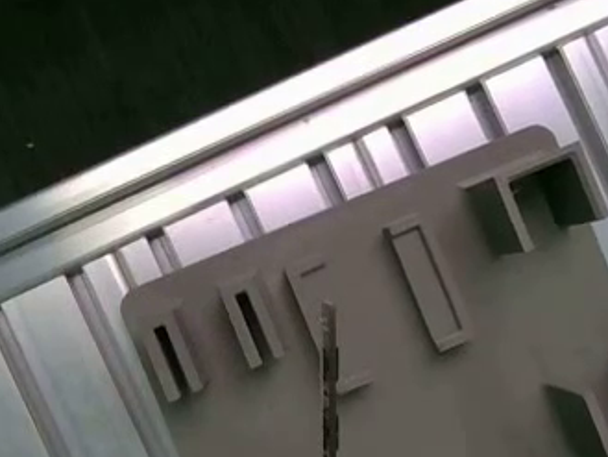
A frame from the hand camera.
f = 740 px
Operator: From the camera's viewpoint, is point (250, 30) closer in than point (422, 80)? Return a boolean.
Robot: false
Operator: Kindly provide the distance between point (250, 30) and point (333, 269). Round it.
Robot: about 91 cm
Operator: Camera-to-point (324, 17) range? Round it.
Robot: about 117 cm
